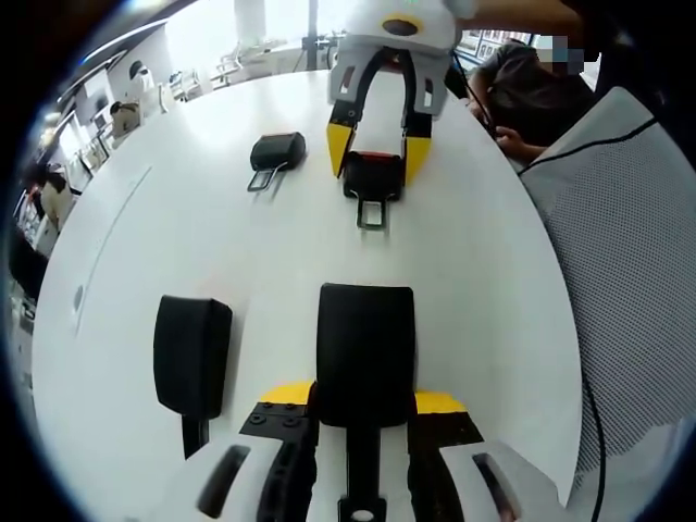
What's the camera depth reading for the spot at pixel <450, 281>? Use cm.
15.2
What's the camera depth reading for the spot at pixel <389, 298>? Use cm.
10.7
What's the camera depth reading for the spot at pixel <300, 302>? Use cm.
14.1
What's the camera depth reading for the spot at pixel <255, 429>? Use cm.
6.2
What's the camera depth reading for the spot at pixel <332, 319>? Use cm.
10.3
